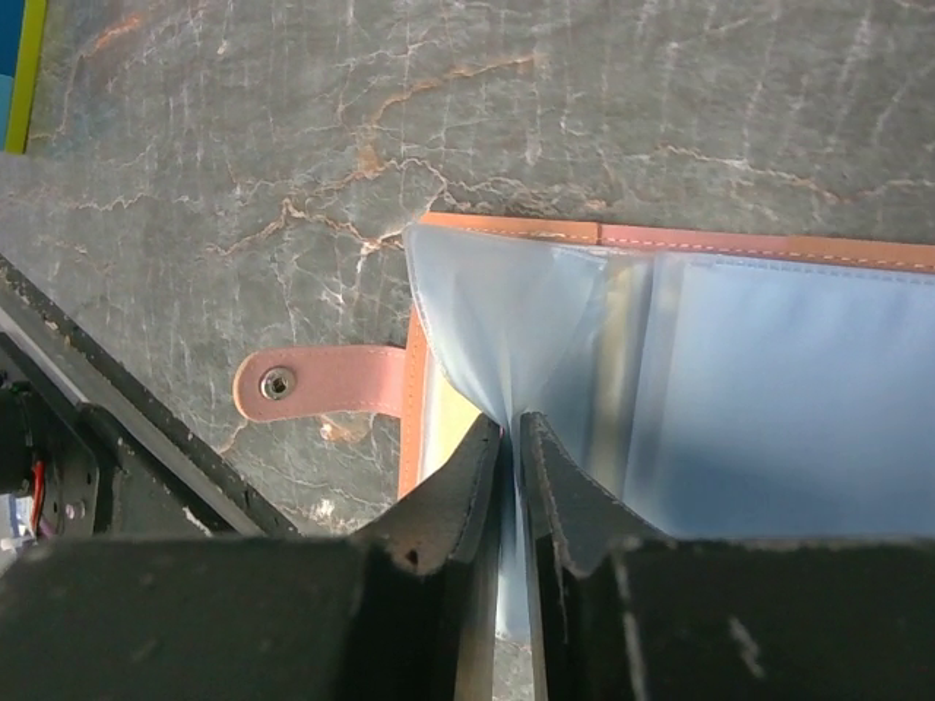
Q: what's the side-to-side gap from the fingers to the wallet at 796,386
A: right 0.055 m
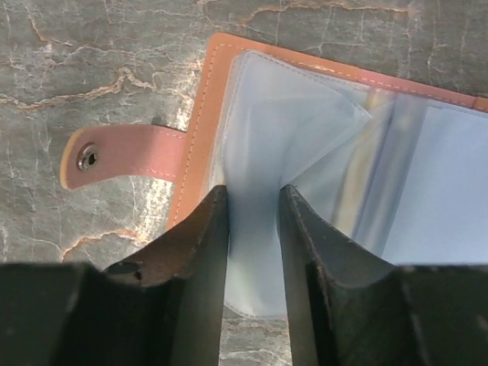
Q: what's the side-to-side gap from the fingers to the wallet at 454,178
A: right 0.074 m
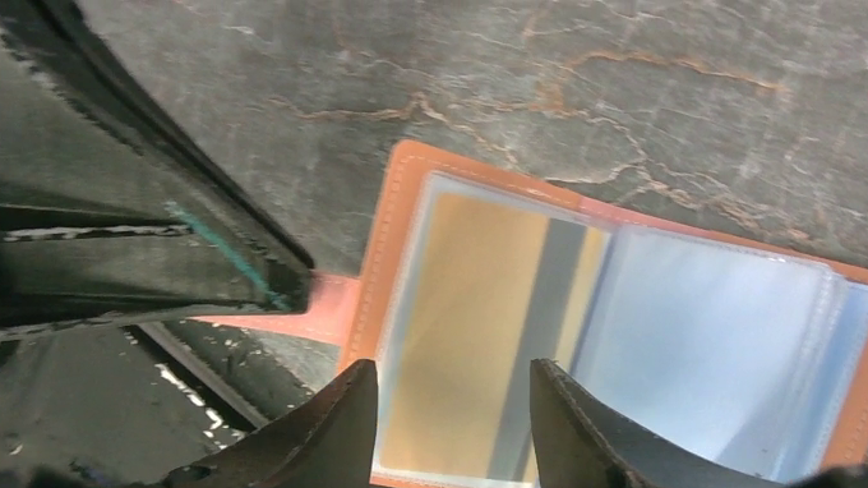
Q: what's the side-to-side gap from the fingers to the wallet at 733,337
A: right 0.082 m
